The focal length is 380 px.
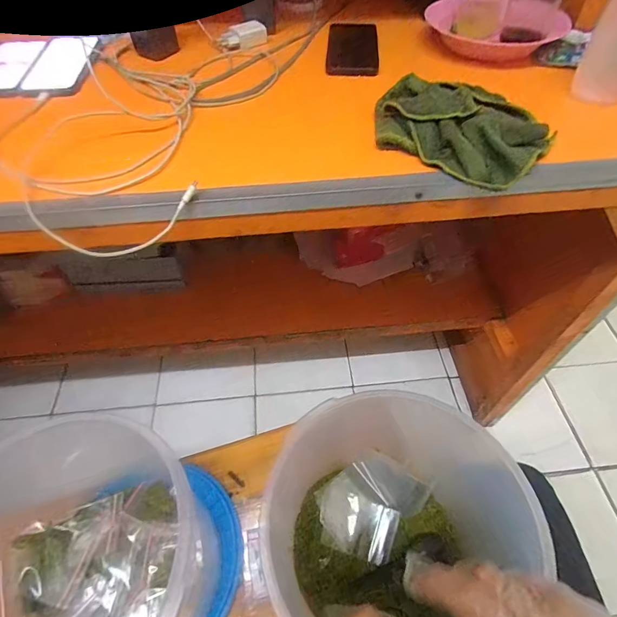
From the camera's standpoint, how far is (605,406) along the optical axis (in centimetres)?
125.7

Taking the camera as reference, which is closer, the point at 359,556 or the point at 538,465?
the point at 359,556

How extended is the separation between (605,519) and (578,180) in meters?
0.925

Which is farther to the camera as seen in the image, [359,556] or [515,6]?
[515,6]

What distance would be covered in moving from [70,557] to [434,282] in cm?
91.2

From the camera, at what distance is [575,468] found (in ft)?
3.519

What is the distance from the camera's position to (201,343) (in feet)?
3.907

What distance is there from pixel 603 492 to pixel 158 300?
1297 mm

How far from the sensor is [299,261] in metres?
1.069

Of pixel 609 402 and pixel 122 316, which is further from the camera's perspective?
pixel 609 402

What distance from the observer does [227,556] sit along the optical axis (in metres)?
0.539

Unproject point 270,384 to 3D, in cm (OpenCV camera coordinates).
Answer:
(-11.7, 23.3, 117.9)

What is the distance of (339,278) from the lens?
1.053m

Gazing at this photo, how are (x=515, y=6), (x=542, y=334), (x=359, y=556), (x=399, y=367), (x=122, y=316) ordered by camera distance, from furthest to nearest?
(x=399, y=367) → (x=122, y=316) → (x=542, y=334) → (x=515, y=6) → (x=359, y=556)

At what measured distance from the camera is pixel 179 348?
1.189m

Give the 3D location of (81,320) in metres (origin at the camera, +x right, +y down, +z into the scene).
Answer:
(-0.622, 0.032, 1.057)

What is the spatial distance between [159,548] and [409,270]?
818 millimetres

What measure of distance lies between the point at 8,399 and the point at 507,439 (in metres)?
1.526

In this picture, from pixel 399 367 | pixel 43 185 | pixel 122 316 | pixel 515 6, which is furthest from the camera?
pixel 399 367

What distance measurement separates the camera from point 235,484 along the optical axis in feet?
1.966

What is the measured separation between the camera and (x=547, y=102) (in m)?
0.558

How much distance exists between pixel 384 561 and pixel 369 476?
111mm

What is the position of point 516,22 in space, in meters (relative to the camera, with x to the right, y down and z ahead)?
(0.320, -0.440, 0.592)
